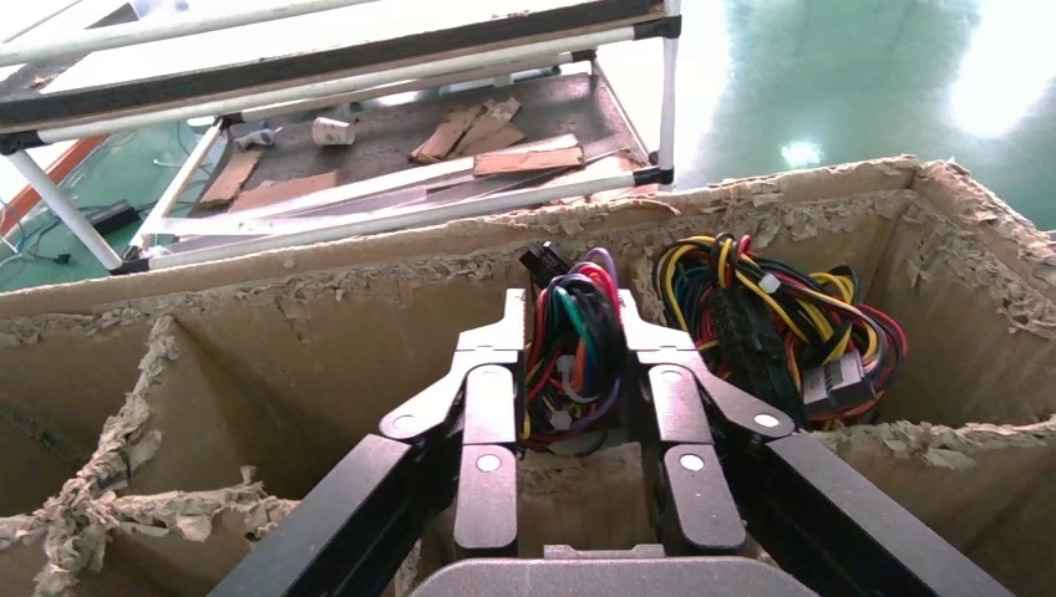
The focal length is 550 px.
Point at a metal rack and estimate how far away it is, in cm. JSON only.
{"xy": [243, 92], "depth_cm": 82.7}
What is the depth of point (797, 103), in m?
1.999
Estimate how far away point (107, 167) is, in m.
2.357
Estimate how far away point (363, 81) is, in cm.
83.6
